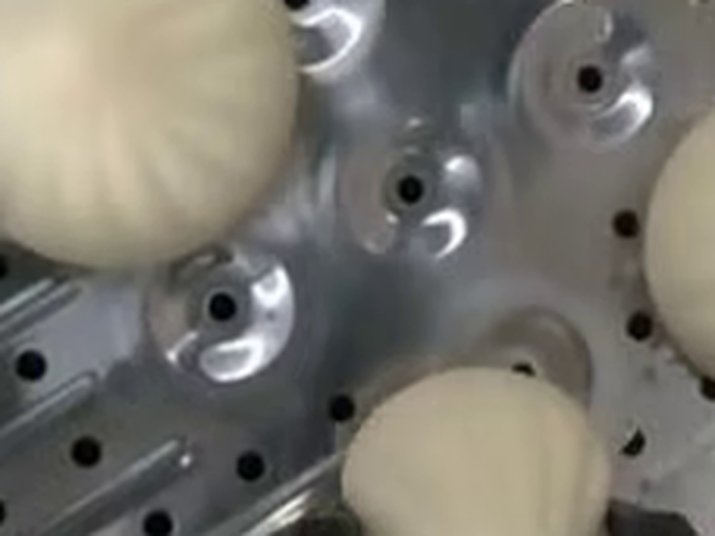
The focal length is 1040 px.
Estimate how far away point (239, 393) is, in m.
0.238
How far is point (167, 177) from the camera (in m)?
0.194
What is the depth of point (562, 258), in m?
0.243
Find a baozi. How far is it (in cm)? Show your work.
Position in the image: (481, 493)
Opposite edges: (357, 511), (610, 491)
Size in pixels = √((610 − 357)² + (511 − 491)²) = 254 px
Physical size ≈ 5.6 cm
Depth = focal length × physical size ÷ size in pixels = 1040 × 5.6 ÷ 254 = 22.9 cm
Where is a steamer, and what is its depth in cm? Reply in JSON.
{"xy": [61, 440], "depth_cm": 23.3}
